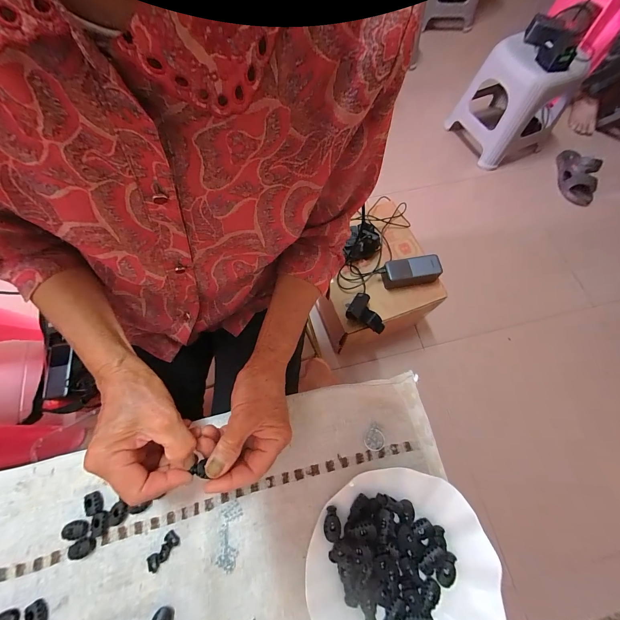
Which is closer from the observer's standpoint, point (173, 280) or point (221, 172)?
point (221, 172)

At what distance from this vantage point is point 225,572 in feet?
0.952

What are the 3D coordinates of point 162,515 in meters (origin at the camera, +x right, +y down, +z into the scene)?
(-0.161, 0.224, 0.309)

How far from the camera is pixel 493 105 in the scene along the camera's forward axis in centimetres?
123.1

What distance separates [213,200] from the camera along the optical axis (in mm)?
252

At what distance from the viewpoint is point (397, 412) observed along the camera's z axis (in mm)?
345

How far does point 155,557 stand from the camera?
0.294m

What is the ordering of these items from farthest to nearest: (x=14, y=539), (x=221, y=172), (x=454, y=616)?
(x=14, y=539)
(x=454, y=616)
(x=221, y=172)

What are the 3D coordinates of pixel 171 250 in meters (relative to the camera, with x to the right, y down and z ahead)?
(-0.141, -0.061, 0.289)

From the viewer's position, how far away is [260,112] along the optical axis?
20.1cm

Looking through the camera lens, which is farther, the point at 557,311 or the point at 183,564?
the point at 557,311

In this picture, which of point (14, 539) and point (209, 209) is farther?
point (14, 539)

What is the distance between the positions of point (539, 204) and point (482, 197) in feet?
0.825

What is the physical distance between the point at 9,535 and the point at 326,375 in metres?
0.555

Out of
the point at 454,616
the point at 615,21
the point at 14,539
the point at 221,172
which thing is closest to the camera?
the point at 221,172

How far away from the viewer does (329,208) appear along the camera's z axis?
0.332m

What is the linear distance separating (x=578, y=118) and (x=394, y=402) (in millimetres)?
1605

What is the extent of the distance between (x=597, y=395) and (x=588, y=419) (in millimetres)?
109

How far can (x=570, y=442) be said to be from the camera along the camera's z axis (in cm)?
123.0

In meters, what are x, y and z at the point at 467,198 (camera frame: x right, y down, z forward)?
(0.800, -0.566, 1.443)

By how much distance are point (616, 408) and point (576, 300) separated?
49.5cm

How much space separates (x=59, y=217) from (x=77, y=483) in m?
0.288

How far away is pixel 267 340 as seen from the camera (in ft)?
1.071
